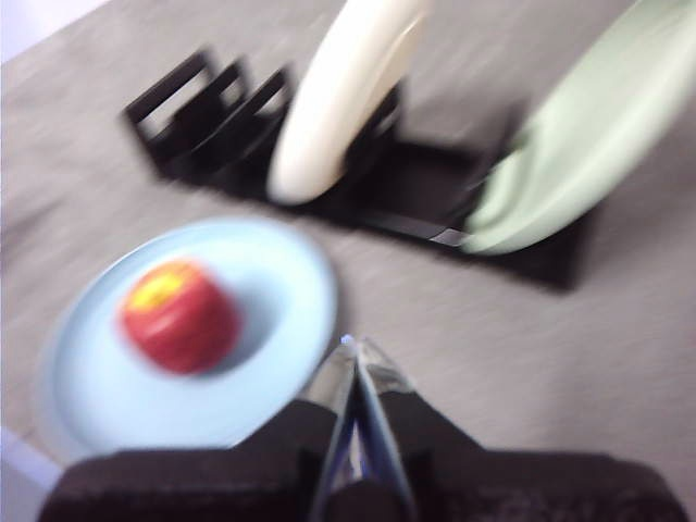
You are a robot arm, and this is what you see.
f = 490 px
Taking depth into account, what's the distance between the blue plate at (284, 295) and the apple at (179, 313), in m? Approx. 0.095 meters.
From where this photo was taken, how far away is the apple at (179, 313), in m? Approx. 0.285 meters.
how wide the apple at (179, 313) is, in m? Approx. 0.072 meters.
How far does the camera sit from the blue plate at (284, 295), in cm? Approx. 36.6 centimeters.
